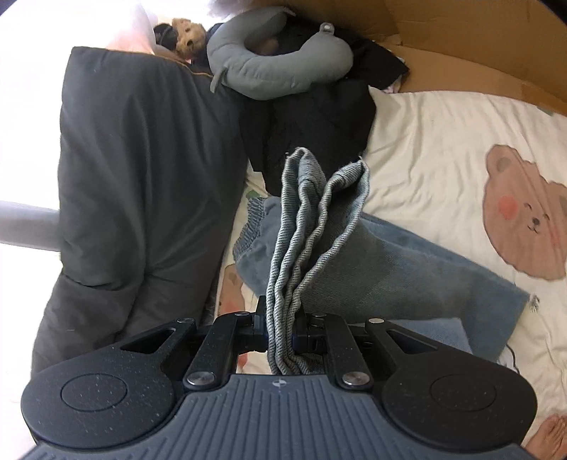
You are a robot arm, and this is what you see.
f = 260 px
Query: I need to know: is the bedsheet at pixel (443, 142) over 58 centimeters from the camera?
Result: no
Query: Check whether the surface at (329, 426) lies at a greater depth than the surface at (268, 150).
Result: no
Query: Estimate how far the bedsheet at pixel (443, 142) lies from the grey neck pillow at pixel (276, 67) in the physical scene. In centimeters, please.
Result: 30.5
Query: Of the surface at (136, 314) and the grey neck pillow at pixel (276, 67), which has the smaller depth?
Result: grey neck pillow at pixel (276, 67)
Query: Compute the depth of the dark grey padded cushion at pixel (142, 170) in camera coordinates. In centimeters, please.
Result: 43.1
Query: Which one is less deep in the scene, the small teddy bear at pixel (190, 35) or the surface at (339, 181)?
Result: surface at (339, 181)
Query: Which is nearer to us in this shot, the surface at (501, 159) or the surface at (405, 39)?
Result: surface at (501, 159)
